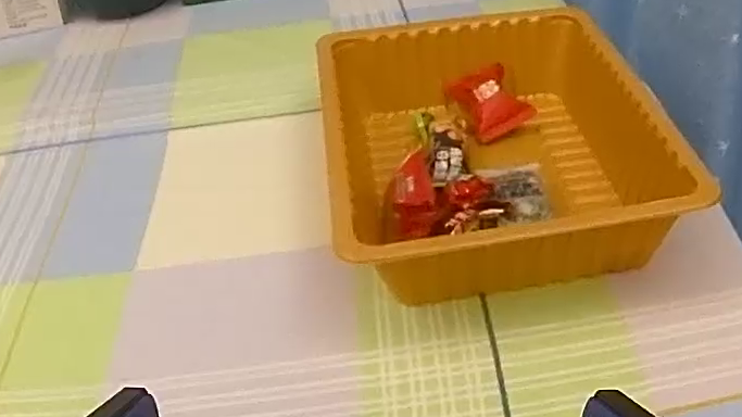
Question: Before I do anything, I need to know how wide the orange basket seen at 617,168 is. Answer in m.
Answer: Somewhere near 0.216m.

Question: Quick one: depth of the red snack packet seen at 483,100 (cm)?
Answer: 60.1cm, roughly.

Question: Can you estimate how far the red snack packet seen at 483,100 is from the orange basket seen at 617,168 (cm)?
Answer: My estimate is 11.7cm.

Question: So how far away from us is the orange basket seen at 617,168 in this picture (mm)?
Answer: That's 538mm.

